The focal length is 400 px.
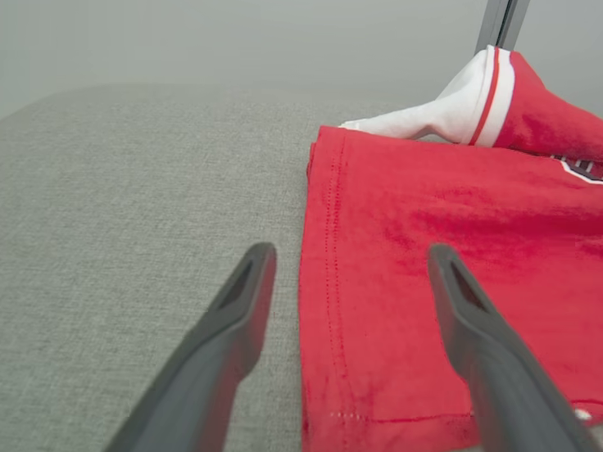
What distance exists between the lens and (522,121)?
0.221 m

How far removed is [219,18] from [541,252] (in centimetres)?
63.8

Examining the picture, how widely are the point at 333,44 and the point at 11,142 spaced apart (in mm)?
481

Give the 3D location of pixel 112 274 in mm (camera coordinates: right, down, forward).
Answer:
(-89, 23, 208)

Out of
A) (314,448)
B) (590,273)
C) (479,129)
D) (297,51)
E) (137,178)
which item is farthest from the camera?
(297,51)

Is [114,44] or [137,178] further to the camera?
[114,44]

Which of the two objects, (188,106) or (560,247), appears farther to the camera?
(188,106)

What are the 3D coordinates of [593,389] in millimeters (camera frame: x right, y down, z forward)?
(116, 66, 144)

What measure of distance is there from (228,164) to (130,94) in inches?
7.57

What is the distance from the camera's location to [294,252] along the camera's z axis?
21.3cm

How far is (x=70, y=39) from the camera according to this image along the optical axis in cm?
74.6

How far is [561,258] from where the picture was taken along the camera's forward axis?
199mm

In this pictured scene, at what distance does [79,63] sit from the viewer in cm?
77.3

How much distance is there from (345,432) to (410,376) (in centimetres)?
3.4

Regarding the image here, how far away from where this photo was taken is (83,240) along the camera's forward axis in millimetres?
229

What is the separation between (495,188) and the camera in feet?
0.676

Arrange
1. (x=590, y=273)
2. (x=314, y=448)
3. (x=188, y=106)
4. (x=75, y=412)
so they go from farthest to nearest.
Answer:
1. (x=188, y=106)
2. (x=590, y=273)
3. (x=75, y=412)
4. (x=314, y=448)

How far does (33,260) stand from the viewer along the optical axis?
0.721 ft

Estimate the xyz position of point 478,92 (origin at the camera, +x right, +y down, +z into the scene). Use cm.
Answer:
(10.8, -8.2, 23.4)

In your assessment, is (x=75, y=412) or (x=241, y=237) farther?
(x=241, y=237)

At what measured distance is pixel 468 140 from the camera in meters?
0.238

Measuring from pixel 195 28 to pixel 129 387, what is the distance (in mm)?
658

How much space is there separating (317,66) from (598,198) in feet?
1.866
